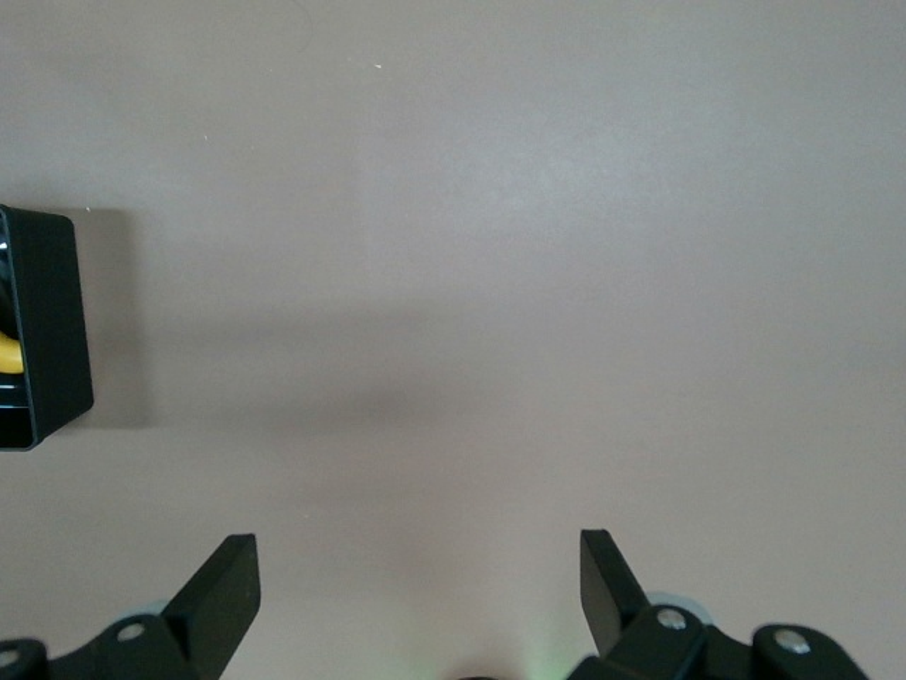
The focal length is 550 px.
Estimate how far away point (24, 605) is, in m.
0.701
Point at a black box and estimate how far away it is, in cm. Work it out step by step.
Pixel: (43, 315)
Edges: (46, 214), (46, 435)
Size in pixels = 435 - 214 = 221 px
Actual size ≈ 22.4 cm
Distance from the camera = focal length * actual size / size in pixels = 550 * 22.4 / 221 = 55.7 cm
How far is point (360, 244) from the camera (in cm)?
60.2
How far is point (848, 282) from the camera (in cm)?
59.5
